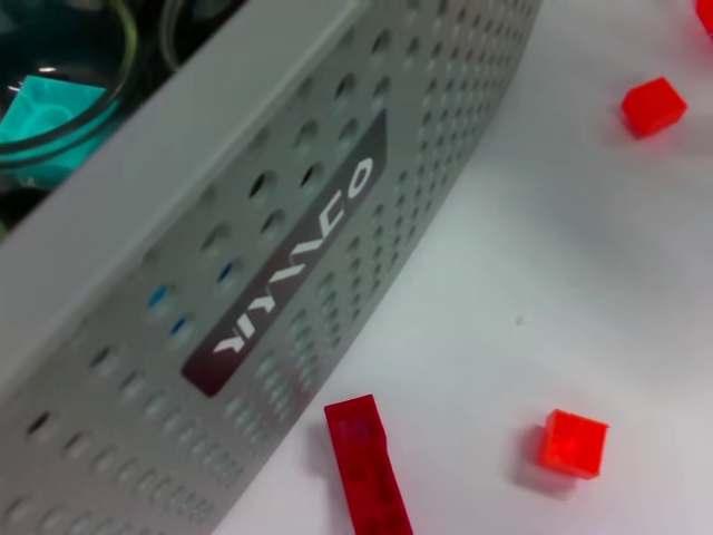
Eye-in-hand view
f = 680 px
Distance, the spot at pixel x=440, y=231 to the spot at pixel x=232, y=291?
a. 30.0cm
b. 7.3cm
c. 14.8cm

c

In this picture, how far from the camera is the spot at pixel x=232, y=291?
a. 2.8cm
b. 10.5cm
c. 20.1cm
d. 5.5cm

b

whats closer to the camera the spot at pixel x=171, y=271 or the spot at pixel x=560, y=143
a. the spot at pixel x=171, y=271
b. the spot at pixel x=560, y=143

a

Check whether the spot at pixel x=496, y=394 lies at a greater depth than the spot at pixel x=675, y=151.
a. No
b. Yes

a

At what distance from the camera does the spot at pixel x=592, y=466 appear?
a. 41.8cm
b. 9.3cm
c. 19.8cm
d. 4.4cm

c

How much is the distance from the spot at pixel x=675, y=151 to the spot at pixel x=560, y=143?
a. 6.1cm
b. 2.9cm
c. 2.0cm
d. 4.2cm

d

Could you work out the distance between the spot at pixel x=592, y=466 and the spot at pixel x=496, y=394?
a. 5.9cm
b. 2.1cm
c. 1.2cm
d. 3.5cm

d

